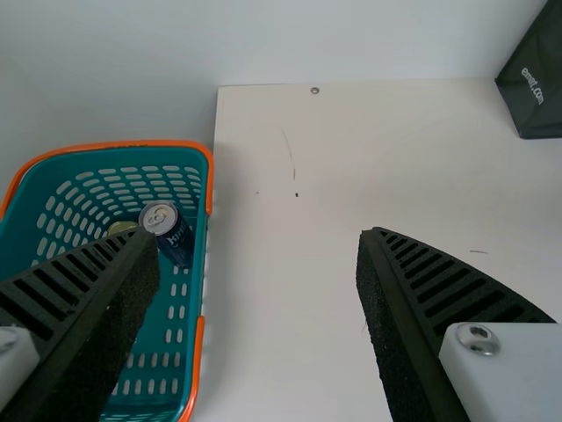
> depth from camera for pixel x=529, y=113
517 mm
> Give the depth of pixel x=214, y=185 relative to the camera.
515 mm
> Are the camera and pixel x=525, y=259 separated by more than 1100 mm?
no
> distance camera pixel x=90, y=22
495 mm
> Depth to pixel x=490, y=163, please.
518 mm
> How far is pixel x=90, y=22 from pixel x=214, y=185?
297 mm
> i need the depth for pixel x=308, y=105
579 mm
